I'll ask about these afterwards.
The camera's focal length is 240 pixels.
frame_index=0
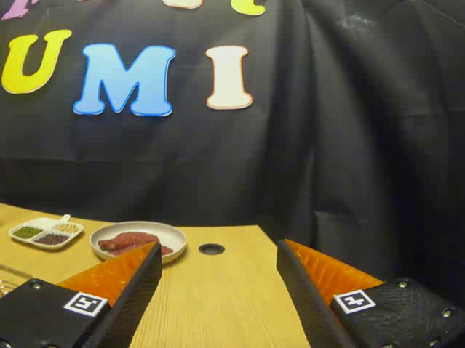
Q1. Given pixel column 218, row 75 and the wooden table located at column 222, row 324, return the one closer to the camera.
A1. wooden table located at column 222, row 324

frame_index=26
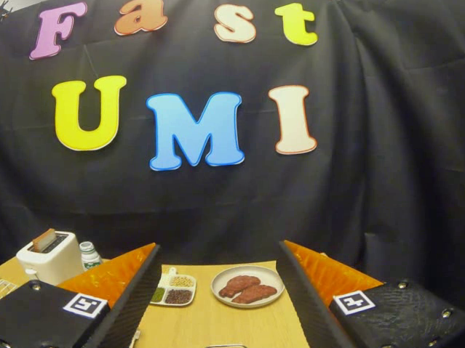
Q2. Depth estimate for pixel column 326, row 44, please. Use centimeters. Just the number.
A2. 82.0

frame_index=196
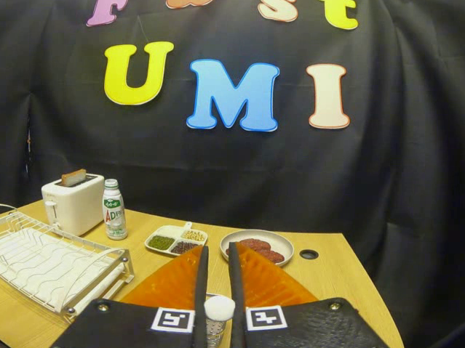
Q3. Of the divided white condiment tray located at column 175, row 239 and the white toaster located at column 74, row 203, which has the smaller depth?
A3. white toaster

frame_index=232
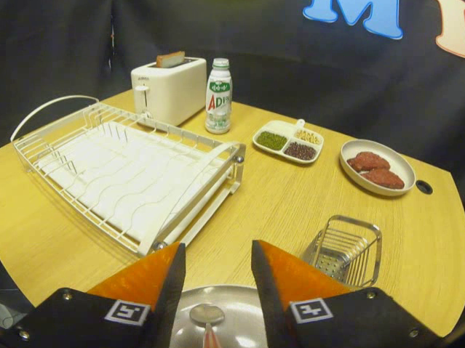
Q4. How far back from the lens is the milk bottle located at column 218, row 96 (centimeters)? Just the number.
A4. 49.0

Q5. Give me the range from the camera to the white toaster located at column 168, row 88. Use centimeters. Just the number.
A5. 46.8

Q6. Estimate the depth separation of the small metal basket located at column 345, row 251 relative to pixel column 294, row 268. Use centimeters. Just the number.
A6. 19.0

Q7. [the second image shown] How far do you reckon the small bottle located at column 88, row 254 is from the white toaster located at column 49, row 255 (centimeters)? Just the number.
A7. 11.2

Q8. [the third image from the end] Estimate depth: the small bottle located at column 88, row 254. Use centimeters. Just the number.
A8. 46.4

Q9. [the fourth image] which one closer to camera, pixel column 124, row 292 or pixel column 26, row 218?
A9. pixel column 124, row 292

